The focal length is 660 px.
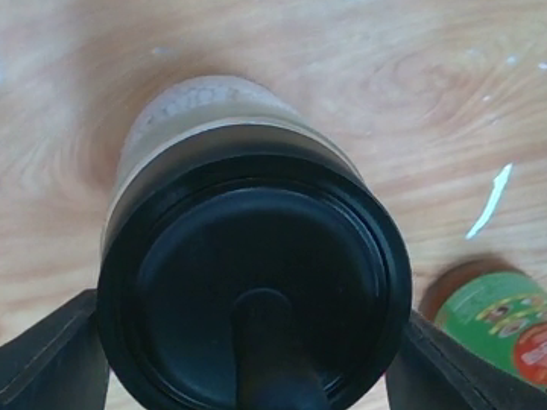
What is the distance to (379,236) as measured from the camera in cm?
12.4

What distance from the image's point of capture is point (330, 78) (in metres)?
0.24

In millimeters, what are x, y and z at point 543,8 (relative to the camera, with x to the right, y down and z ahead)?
(99, -72, 247)

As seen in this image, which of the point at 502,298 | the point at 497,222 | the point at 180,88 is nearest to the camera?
the point at 180,88

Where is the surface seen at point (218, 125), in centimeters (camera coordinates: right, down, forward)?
(-1.2, -1.7, 14.1)

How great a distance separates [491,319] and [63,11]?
18.3cm

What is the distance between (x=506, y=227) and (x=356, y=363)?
16.8 centimetres

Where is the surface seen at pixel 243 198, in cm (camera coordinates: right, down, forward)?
(-0.5, -0.1, 11.7)

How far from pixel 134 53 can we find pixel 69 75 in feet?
0.08

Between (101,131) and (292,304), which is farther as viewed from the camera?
(101,131)

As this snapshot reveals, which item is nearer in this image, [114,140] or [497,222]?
[114,140]

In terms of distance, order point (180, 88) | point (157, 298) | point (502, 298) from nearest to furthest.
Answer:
point (157, 298) → point (180, 88) → point (502, 298)

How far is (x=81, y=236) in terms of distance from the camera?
241 millimetres

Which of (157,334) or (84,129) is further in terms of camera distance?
(84,129)

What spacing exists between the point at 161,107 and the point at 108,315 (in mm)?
97

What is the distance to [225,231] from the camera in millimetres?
117

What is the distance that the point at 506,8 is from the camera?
9.63 inches

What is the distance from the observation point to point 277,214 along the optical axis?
0.12m

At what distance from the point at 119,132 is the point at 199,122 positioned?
0.09 meters

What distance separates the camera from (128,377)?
122 millimetres

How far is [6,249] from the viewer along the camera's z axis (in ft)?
0.78

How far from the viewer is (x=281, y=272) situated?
12.1cm

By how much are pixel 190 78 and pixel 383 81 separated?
0.232ft
